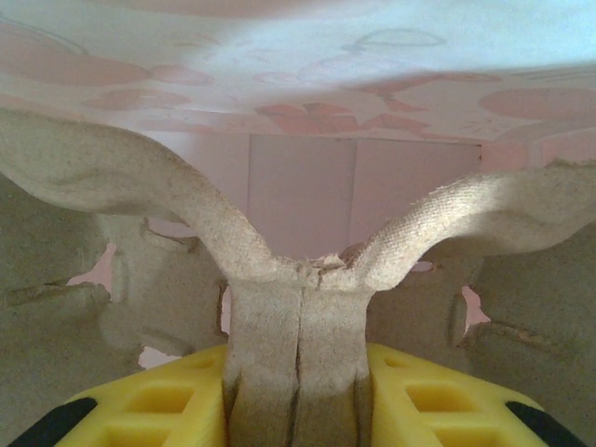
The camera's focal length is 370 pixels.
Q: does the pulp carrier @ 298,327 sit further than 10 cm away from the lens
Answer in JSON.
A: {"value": false}
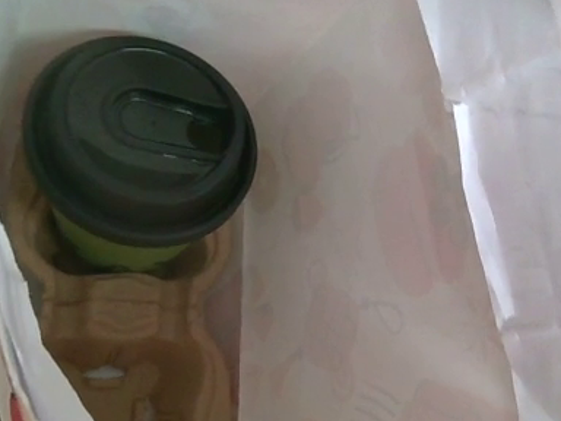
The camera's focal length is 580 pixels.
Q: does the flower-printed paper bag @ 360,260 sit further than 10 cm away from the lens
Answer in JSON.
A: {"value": true}
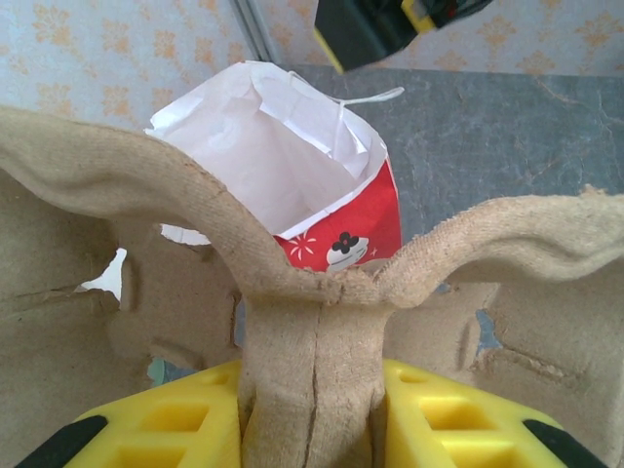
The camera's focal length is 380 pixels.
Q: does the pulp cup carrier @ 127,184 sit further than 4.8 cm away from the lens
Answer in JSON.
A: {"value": true}
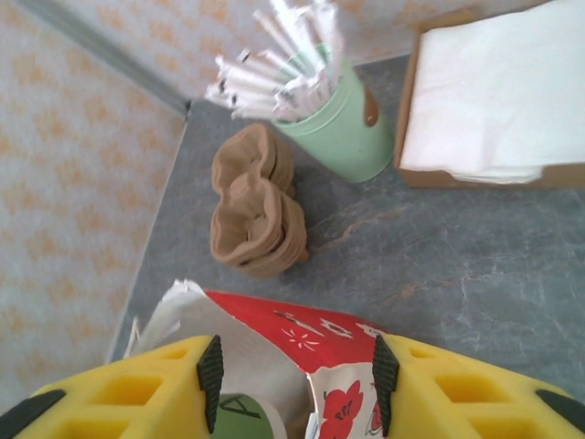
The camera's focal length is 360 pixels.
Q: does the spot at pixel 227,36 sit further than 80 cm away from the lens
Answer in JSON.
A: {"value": false}
